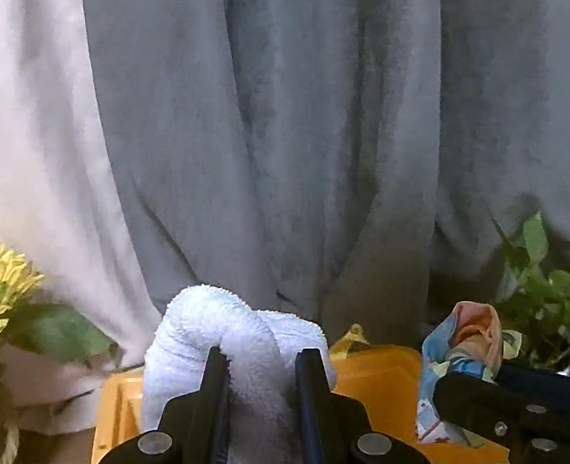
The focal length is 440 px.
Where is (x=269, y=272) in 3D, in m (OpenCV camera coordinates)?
(-0.016, 0.041, 0.446)

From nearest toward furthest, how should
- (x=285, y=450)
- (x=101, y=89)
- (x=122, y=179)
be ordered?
(x=285, y=450), (x=101, y=89), (x=122, y=179)

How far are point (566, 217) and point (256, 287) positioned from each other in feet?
1.143

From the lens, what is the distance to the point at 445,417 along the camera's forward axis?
138mm

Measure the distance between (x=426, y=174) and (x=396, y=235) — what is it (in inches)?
2.54

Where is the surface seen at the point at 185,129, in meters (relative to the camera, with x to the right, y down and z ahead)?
(-0.084, -0.088, 0.362)

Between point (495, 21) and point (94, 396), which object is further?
point (94, 396)

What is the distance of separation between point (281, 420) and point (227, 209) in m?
0.292

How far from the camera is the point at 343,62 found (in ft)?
1.376

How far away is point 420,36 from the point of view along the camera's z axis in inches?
13.57

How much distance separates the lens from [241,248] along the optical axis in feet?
1.356

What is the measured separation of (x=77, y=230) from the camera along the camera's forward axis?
0.378 m

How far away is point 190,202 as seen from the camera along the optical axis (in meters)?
0.390

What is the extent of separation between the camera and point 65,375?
421 millimetres

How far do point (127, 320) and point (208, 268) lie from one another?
0.347 feet

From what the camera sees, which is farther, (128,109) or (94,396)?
(94,396)

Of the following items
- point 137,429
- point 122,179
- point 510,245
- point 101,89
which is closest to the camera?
point 137,429

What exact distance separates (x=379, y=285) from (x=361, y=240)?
0.176 ft

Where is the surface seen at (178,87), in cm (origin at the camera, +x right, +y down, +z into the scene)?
(-9.0, -12.4, 35.0)

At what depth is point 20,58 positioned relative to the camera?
0.308m

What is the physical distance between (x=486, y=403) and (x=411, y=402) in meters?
0.272

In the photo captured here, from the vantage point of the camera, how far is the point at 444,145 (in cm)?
47.5

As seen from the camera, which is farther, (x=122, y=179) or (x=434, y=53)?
(x=122, y=179)
